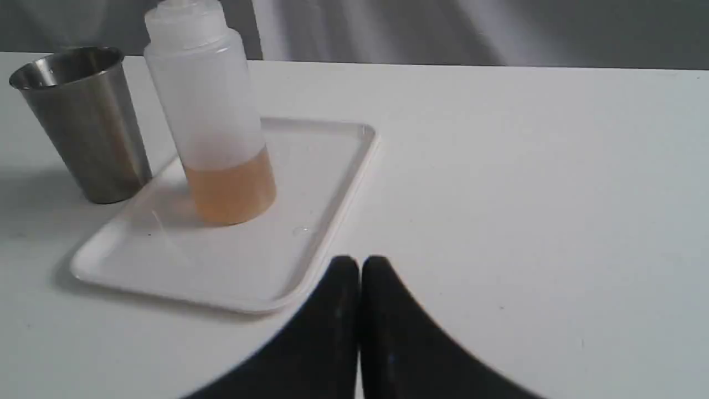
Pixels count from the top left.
Depth check: which is nearer the camera, the tray at 239,260 or the spot at pixel 462,59? Tell me briefly.
Answer:
Closer: the tray at 239,260
Depth check: which is nearer the camera, the spot at pixel 520,59 or the spot at pixel 502,271? Tell me briefly.
Answer:
Closer: the spot at pixel 502,271
Depth check: which is nearer the camera, the spot at pixel 550,341 or the spot at pixel 630,102? Tell me briefly.
Answer:
Closer: the spot at pixel 550,341
What is the distance between the camera and the spot at pixel 205,169? Tell me briefly.
Answer:
About 38.6 centimeters.
Along the viewing direction, how far away is the spot at pixel 632,205? Answer in a sentence.
Answer:
It's roughly 40.9 centimeters from the lens.
Let me check the distance from the spot at pixel 630,102 to the spot at pixel 502,271. Answer in a sentence.
Answer:
The distance is about 31.9 centimeters.
